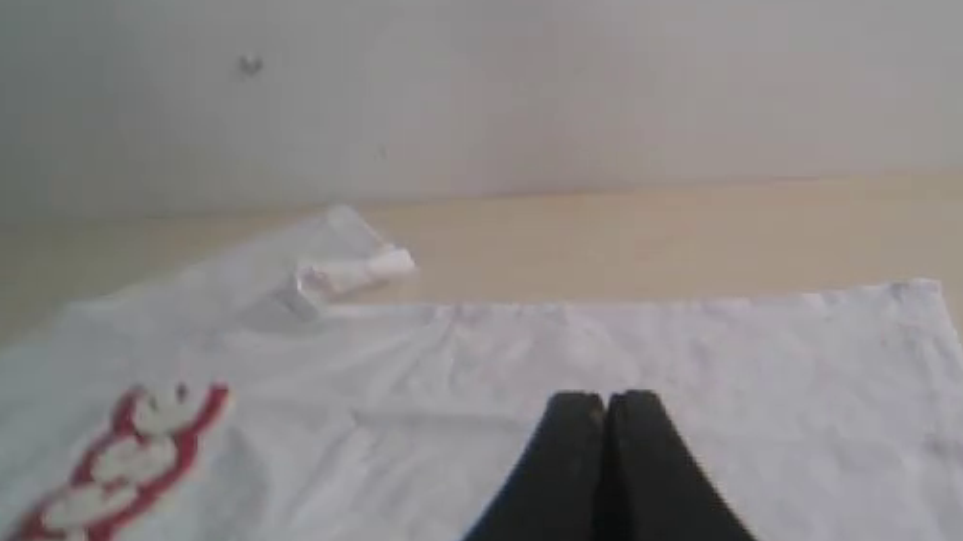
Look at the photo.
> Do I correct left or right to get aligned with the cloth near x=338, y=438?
Left
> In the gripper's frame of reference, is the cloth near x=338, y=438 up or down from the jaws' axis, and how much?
Down 21.8 cm
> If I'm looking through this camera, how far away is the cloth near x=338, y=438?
Around 49.8 cm
